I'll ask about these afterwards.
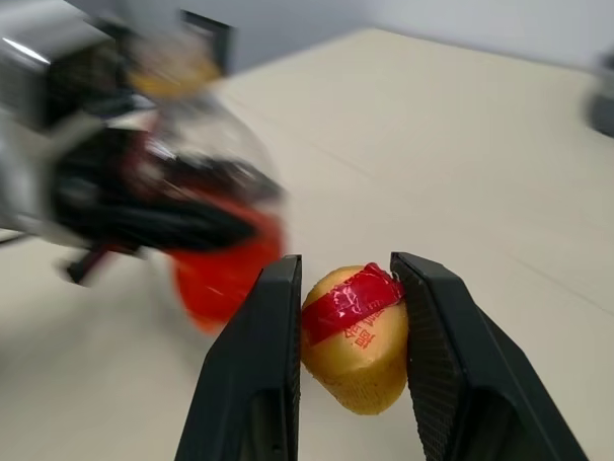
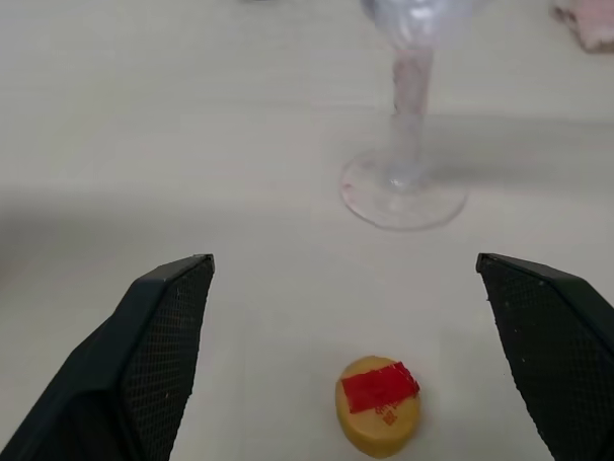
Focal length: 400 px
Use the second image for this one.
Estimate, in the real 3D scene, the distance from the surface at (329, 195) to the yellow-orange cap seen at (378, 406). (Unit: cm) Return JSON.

{"estimate_cm": 12.4}

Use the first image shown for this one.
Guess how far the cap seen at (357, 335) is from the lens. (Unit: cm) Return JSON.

{"estimate_cm": 8.1}

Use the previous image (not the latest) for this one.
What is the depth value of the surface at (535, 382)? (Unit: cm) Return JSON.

{"estimate_cm": 6.2}

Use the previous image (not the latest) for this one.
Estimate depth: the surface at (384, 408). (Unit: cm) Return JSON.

{"estimate_cm": 9.0}

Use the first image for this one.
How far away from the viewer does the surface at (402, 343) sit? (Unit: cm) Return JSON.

{"estimate_cm": 8.2}

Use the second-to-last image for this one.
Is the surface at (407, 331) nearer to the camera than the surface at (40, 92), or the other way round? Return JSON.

{"estimate": "surface at (407, 331)"}

